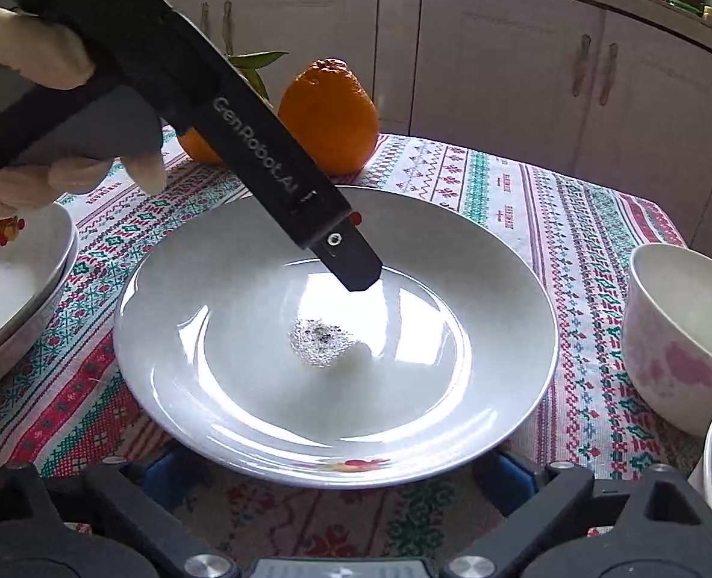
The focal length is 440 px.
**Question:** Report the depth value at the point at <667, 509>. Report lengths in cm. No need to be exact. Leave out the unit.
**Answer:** 7

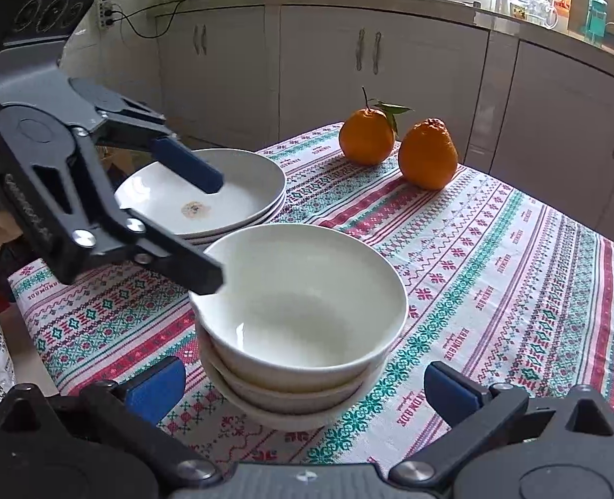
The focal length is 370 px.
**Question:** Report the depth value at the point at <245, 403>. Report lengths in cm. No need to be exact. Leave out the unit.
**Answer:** 17

